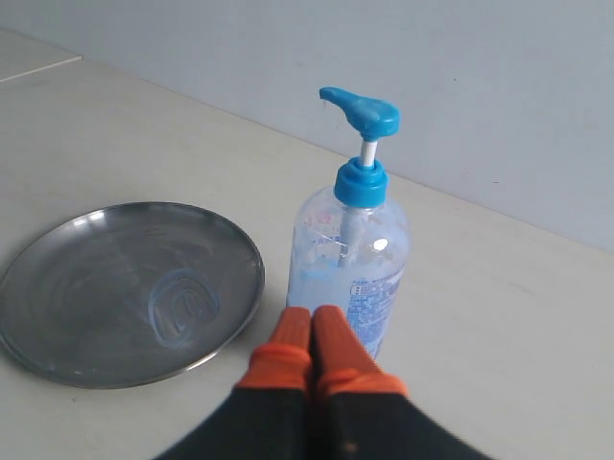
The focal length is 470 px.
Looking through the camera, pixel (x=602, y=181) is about 57.4 cm away.
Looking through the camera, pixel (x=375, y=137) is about 29.3 cm away.
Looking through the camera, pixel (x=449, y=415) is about 41.1 cm away.
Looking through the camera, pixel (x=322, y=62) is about 68.5 cm away.
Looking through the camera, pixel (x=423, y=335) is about 47.7 cm away.
